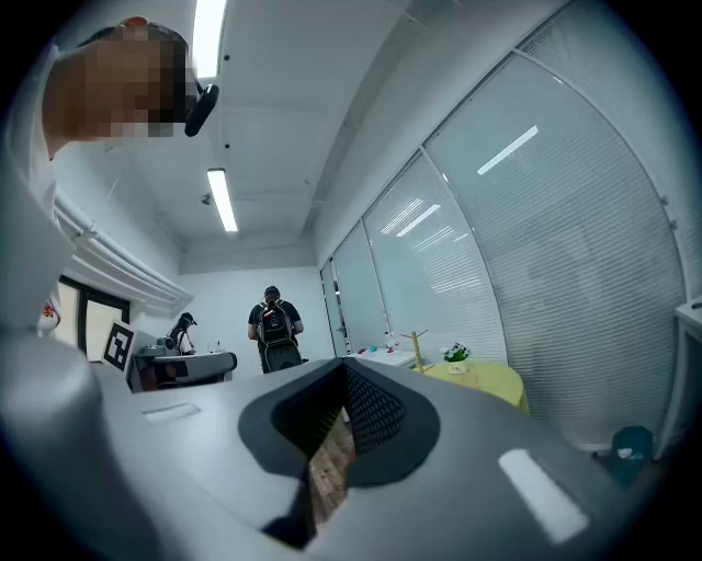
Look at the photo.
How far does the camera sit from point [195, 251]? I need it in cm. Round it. 290
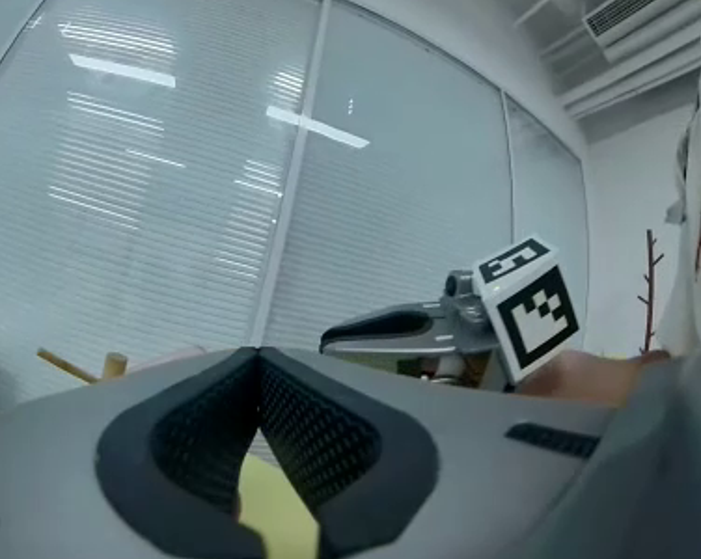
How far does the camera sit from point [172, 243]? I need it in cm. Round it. 64
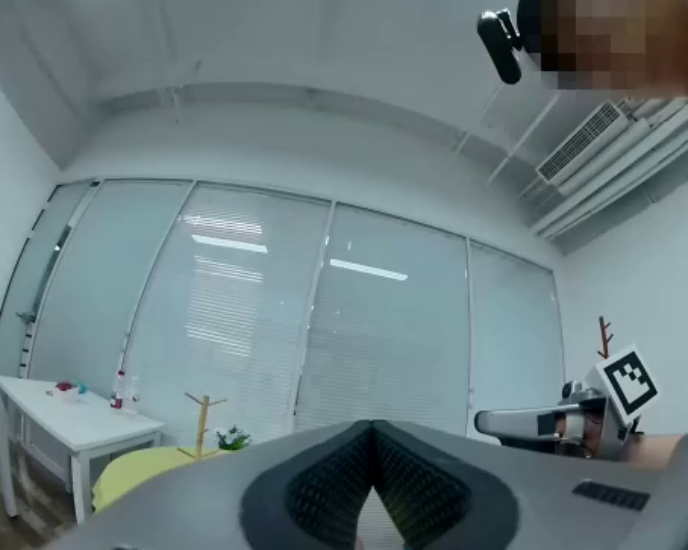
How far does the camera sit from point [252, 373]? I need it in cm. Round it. 115
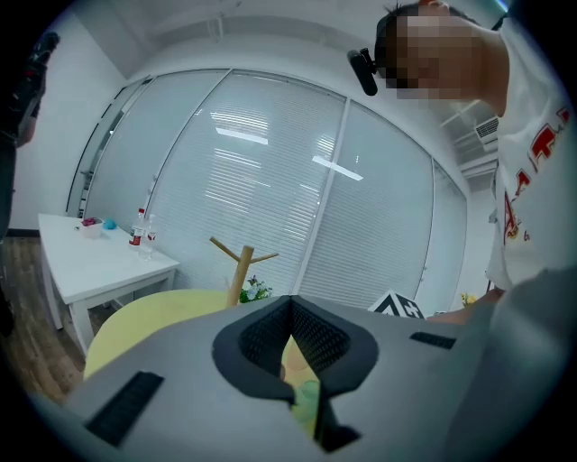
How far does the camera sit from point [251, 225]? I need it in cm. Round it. 76
